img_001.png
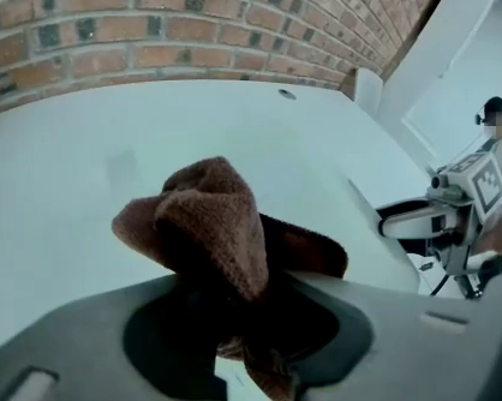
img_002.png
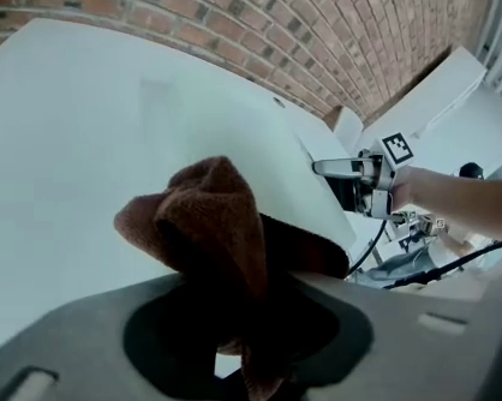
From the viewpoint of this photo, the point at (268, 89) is 625 mm away.
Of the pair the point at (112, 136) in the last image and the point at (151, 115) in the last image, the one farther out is the point at (151, 115) in the last image.
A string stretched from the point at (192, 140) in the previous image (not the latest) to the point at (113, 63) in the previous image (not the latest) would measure 234 mm.
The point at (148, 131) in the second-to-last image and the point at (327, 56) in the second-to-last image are 698 mm apart.
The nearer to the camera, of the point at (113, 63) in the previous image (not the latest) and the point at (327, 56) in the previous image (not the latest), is the point at (113, 63) in the previous image (not the latest).
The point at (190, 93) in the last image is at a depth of 295 mm.
